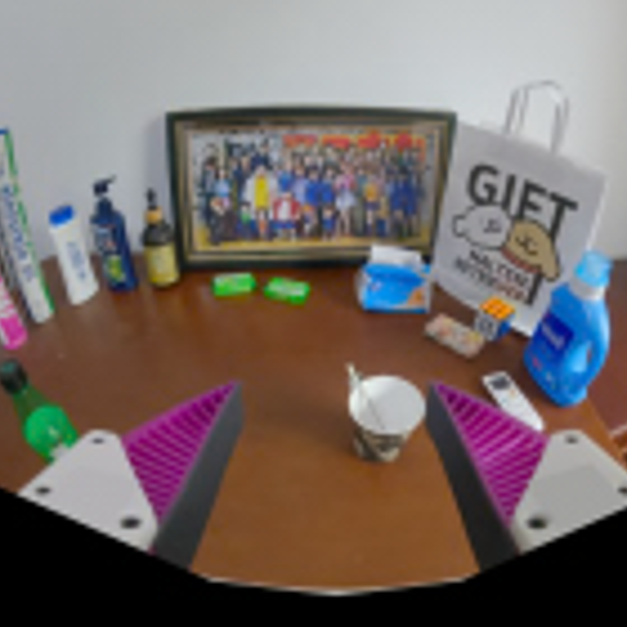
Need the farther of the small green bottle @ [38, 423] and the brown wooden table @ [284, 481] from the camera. brown wooden table
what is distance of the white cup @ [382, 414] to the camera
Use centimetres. 50.6
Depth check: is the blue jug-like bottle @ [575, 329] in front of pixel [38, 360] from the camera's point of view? yes
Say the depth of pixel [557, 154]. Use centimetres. 49.7
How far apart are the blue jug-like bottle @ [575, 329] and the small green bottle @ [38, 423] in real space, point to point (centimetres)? 69.4
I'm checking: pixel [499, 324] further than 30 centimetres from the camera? yes
